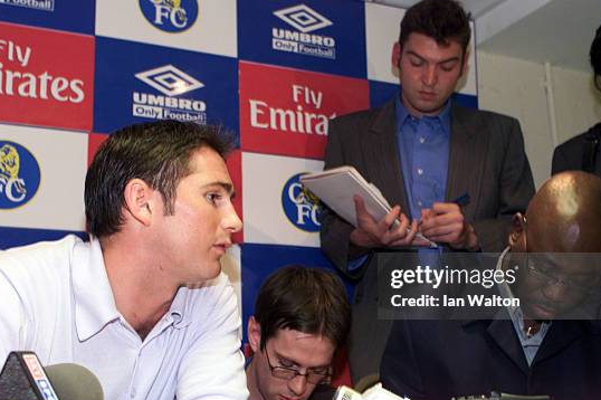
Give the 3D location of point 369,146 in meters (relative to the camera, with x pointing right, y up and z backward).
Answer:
(0.27, 0.21, -3.30)

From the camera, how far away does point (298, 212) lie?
3547 mm

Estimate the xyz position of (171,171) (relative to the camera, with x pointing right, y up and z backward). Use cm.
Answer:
(-28, 6, -187)

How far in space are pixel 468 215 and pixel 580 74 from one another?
1.74 meters

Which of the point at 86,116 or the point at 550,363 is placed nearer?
the point at 550,363

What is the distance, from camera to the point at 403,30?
336 cm

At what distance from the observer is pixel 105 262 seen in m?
1.87

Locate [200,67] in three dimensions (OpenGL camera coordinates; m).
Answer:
(-0.41, 0.54, -3.51)

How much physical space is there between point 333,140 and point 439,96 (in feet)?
1.48

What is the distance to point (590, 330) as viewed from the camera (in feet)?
7.04

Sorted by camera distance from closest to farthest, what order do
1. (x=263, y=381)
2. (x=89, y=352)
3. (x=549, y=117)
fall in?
(x=89, y=352) → (x=263, y=381) → (x=549, y=117)

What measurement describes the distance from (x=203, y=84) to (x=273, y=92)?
0.31 metres

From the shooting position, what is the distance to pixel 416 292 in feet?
7.72

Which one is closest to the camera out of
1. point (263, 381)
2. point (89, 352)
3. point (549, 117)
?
point (89, 352)

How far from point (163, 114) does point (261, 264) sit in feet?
2.34

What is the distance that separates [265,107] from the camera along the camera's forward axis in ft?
11.8

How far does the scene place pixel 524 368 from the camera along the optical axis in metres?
2.13

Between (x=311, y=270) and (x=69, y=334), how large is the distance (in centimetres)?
117

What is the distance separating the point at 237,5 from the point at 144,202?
6.50 ft

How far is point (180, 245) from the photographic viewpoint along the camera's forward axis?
184cm

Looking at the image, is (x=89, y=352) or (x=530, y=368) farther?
(x=530, y=368)

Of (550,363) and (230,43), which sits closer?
(550,363)

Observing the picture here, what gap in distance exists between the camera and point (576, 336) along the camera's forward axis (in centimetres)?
213
